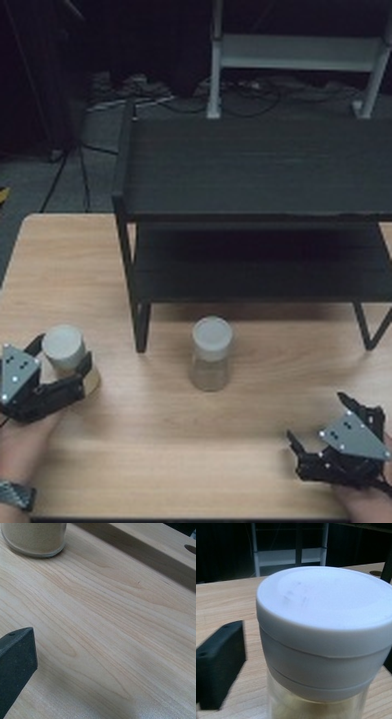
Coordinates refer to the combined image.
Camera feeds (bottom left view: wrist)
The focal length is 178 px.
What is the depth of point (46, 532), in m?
0.112
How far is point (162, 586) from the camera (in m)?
0.145
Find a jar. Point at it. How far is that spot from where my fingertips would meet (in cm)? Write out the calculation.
Where the fingertips would meet: pixel (119, 631), depth ≈ 11.2 cm
Jar: pixel (34, 538), depth ≈ 11.2 cm
Forward = object depth - fingertip depth = 11.2 - 11.2 = 0.0 cm
Right of the fingertips ≈ -5.4 cm
Down from the fingertips ≈ -5.9 cm
Total distance = sqrt(forward^2 + right^2 + down^2) = sqrt(0.0^2 + (-5.4)^2 + (-5.9)^2) = 8.0 cm
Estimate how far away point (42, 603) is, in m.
0.096
